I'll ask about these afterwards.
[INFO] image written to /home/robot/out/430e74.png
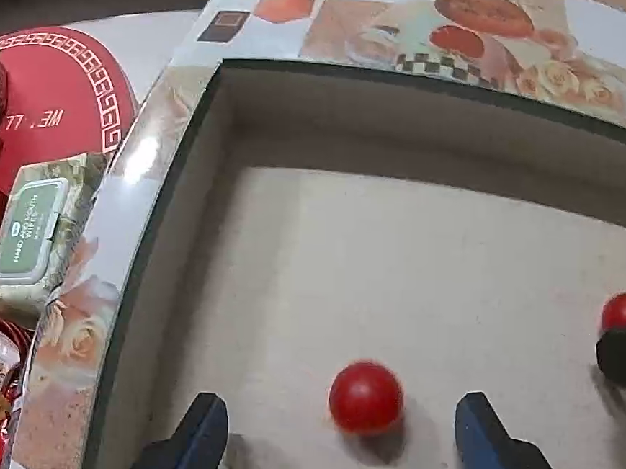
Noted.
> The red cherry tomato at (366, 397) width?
Probably around 2.1 centimeters.
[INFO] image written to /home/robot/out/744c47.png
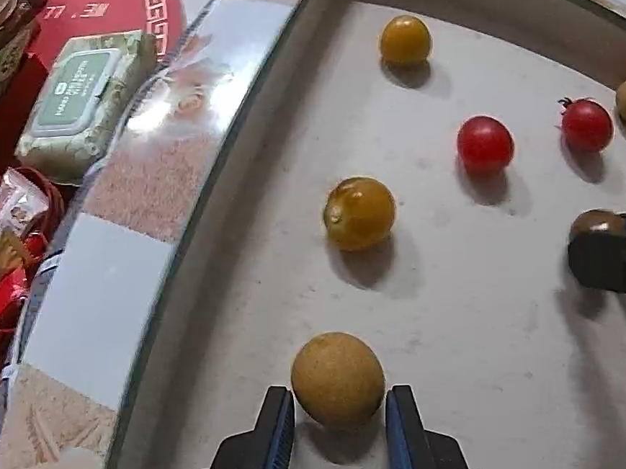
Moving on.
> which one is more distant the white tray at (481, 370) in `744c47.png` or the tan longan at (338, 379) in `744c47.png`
The white tray sits farther back.
